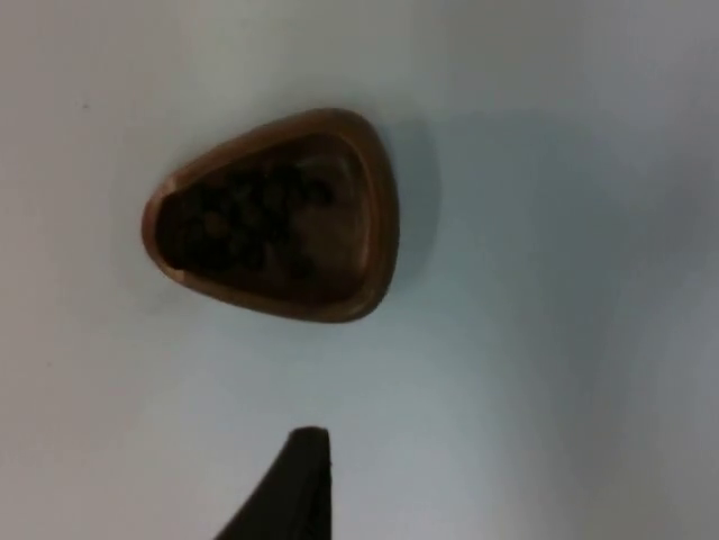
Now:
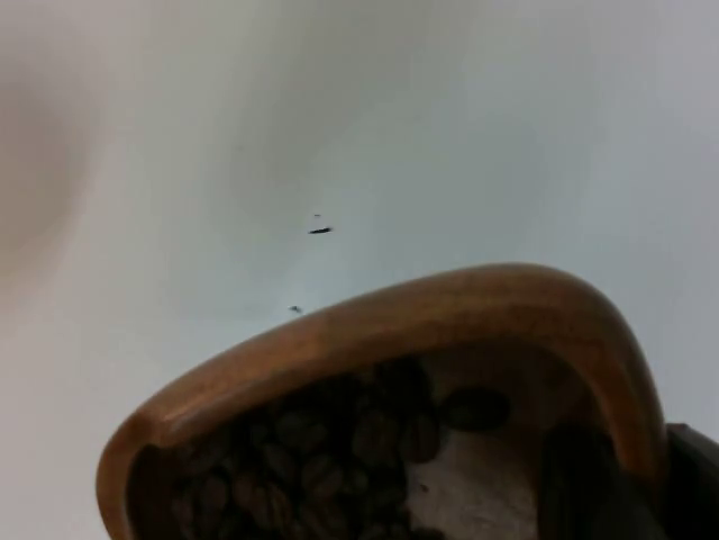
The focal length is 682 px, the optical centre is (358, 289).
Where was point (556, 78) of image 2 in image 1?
out of view
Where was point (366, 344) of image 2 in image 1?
moved
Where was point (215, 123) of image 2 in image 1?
[31, 94]
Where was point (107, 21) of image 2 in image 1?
out of view
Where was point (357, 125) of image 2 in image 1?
[192, 28]
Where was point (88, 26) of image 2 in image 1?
out of view
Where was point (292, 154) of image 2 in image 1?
[130, 95]
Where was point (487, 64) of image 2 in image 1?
out of view
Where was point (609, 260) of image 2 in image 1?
[581, 75]
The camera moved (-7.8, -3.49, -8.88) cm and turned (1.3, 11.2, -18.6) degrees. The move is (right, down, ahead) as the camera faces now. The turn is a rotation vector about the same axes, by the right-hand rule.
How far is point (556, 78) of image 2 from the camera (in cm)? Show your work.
In image 1: out of view, so can't triangulate
Depth ≈ 34.4 cm
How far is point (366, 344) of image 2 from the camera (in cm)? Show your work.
In image 1: it moved, so can't triangulate
Depth ≈ 11.0 cm
